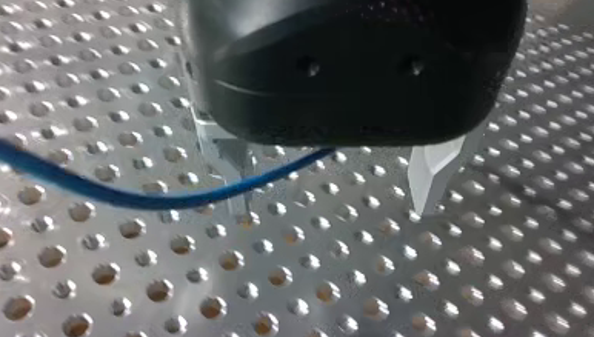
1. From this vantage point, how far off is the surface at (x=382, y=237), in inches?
8.1 inches
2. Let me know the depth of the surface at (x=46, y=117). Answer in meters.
0.203 meters
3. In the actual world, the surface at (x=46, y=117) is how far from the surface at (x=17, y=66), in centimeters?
3.5 centimeters
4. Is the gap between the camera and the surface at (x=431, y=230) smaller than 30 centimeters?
yep
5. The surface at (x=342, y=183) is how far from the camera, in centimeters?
21.8 centimeters
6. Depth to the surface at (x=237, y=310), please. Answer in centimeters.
17.3 centimeters
